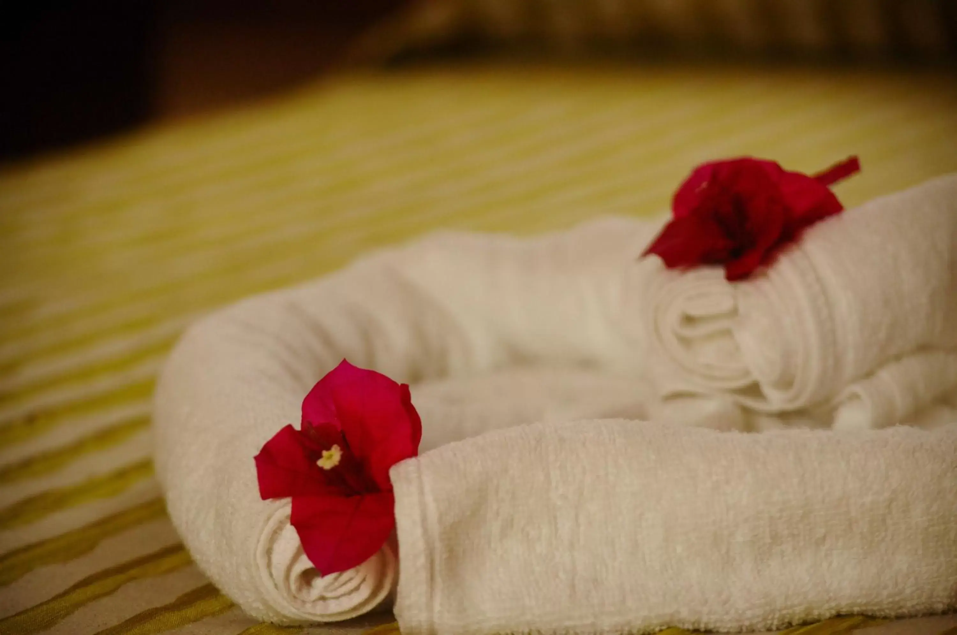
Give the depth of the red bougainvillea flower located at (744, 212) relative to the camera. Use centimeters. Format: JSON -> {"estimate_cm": 42.5}
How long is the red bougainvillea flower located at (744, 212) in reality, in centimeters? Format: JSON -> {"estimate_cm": 6.5}
